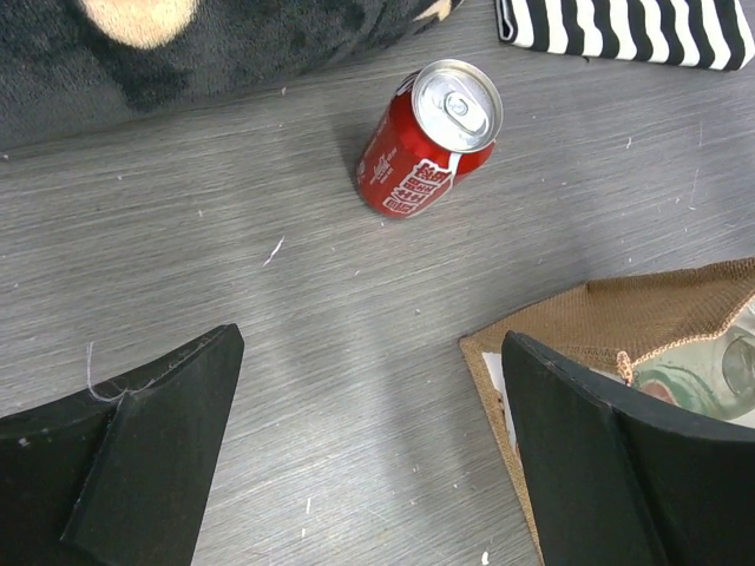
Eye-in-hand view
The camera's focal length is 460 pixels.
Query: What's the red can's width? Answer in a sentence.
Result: To grasp the red can, the gripper must open about 62 mm.
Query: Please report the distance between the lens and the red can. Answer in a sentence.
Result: Relative to the camera, the red can sits at a depth of 244 mm.
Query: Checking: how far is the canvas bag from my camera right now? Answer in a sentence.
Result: The canvas bag is at a depth of 311 mm.
